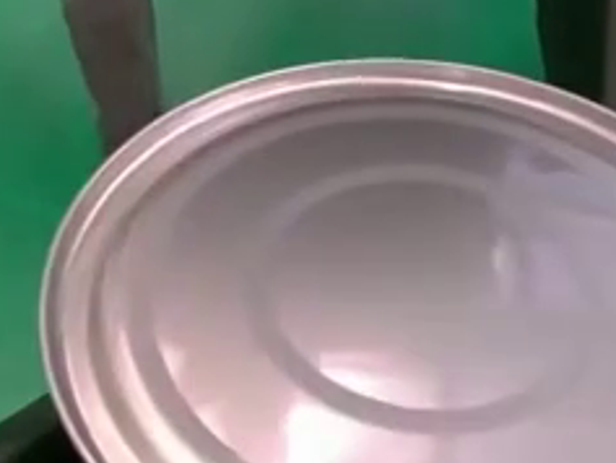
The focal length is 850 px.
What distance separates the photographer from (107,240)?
89 mm

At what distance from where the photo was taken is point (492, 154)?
101mm

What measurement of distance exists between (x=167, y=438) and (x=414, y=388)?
0.023 metres

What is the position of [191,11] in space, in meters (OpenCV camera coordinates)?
(-0.027, -0.051, 0.201)

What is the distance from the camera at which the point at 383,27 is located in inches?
7.83

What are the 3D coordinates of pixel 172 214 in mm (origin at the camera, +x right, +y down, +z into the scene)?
(-15, -2, 93)

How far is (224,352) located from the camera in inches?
3.22

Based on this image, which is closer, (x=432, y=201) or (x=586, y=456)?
(x=586, y=456)

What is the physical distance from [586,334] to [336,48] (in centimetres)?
12.1

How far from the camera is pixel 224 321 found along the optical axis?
0.276 ft

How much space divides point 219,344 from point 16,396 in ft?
0.167

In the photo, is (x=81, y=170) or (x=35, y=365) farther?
(x=81, y=170)

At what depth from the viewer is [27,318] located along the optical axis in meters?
0.130

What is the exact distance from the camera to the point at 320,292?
0.087m

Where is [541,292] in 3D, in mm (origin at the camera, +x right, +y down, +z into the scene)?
(24, 6, 87)

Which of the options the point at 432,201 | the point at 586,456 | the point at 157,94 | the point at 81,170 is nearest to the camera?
the point at 586,456

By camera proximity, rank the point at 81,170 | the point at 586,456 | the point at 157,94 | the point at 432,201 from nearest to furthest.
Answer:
the point at 586,456 → the point at 432,201 → the point at 157,94 → the point at 81,170

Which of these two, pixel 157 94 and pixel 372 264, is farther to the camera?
pixel 157 94

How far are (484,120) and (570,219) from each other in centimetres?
1.9

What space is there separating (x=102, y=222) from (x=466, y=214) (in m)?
0.040

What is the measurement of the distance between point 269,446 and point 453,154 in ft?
0.144

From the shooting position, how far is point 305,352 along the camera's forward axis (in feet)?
0.269

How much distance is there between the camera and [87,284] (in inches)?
3.35
